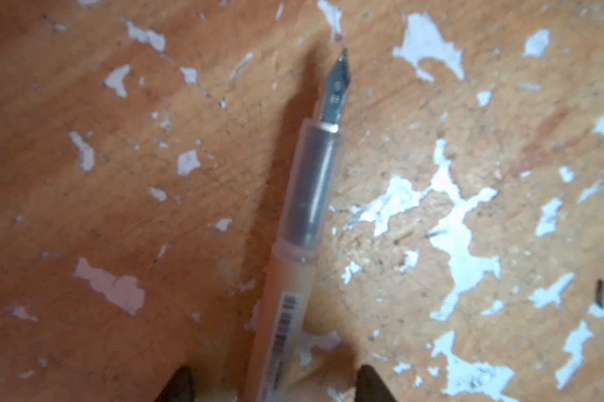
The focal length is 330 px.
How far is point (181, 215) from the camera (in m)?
0.085
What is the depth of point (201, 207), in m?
0.084
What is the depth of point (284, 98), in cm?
8.0
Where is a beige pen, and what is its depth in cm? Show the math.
Pixel: (283, 300)
Endpoints: (266, 274), (312, 286)
Span in pixels = sqrt((312 - 266)**2 + (286 - 274)**2) = 48 px
Actual span ~ 1.2 cm
Depth = focal length * actual span / span in pixels = 330 * 1.2 / 48 = 8.2 cm
